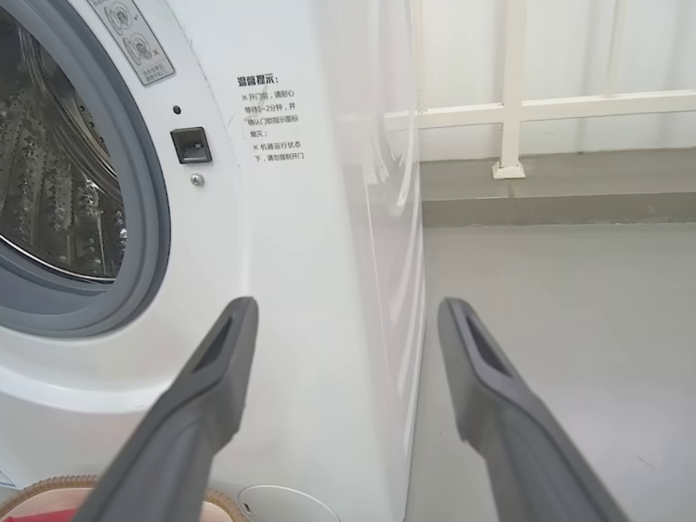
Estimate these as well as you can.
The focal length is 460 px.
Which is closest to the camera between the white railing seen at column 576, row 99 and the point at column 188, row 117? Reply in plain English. Looking at the white railing seen at column 576, row 99 and the point at column 188, row 117, the camera sits closer to the point at column 188, row 117.
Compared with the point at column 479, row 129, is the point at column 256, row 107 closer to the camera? yes
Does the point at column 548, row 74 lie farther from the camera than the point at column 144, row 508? yes
